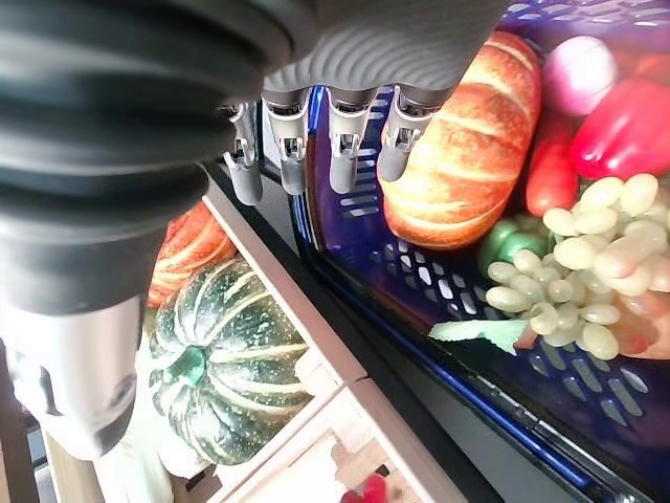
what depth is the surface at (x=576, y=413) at 24.3 cm.
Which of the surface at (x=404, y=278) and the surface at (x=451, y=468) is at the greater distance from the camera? The surface at (x=404, y=278).
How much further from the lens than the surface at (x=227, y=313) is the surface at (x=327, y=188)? 6.2 cm.
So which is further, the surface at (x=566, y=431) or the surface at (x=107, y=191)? The surface at (x=566, y=431).
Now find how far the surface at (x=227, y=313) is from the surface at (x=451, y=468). 22.9 cm.
